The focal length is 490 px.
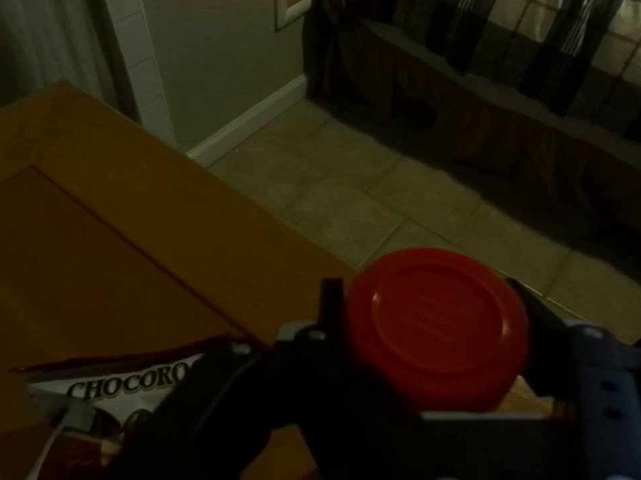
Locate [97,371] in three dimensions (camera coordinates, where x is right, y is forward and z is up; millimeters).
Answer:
(-110, 245, -65)

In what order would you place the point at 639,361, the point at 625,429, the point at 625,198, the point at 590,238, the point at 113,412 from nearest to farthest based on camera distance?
the point at 625,429 < the point at 639,361 < the point at 113,412 < the point at 625,198 < the point at 590,238

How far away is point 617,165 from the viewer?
1.38 metres

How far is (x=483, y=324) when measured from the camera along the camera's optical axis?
128mm

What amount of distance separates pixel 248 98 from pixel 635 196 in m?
1.22

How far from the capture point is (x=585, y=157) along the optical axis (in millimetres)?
1420

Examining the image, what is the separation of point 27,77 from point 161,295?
736 millimetres

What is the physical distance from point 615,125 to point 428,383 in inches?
57.58

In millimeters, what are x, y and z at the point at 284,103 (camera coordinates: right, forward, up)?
(-132, 1788, 497)

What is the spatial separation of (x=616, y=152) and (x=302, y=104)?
1.06 m

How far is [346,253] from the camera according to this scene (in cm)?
144.0

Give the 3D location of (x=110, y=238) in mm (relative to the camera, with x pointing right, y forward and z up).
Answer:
(-142, 335, 1)

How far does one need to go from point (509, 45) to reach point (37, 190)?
1370mm

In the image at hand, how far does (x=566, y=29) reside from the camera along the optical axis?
1.27 metres

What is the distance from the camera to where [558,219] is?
1.56 meters

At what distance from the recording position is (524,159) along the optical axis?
1563mm

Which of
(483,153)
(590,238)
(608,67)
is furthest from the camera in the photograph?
(483,153)

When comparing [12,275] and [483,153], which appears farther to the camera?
[483,153]

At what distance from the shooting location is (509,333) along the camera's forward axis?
0.13 meters

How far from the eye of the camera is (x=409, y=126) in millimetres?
1812

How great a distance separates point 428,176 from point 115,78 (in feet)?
3.32

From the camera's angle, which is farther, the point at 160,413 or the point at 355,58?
the point at 355,58

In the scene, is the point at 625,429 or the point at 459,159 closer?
the point at 625,429
